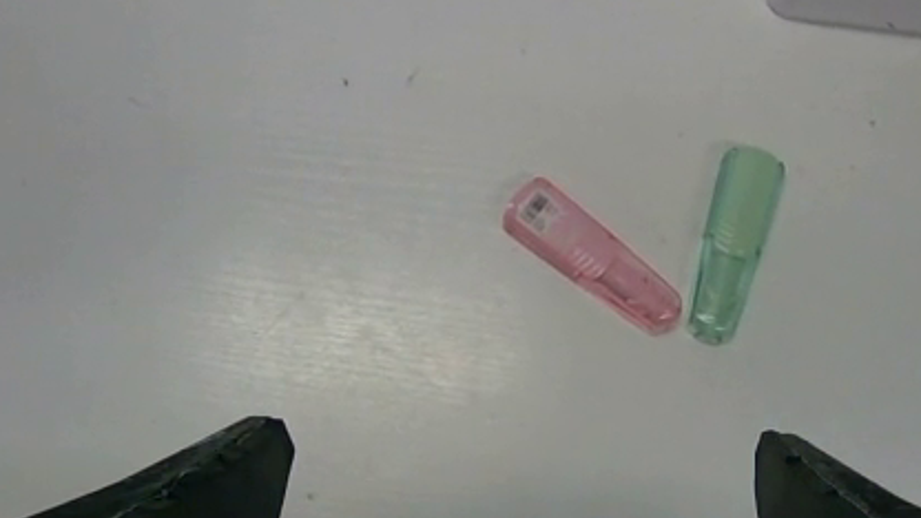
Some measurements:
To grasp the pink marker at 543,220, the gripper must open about 2.6 centimetres.
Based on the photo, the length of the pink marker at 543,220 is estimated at 8.5 centimetres.
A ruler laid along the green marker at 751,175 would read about 8.5 centimetres.
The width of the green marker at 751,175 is 2.5 centimetres.
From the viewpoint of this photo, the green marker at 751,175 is 37.0 centimetres away.
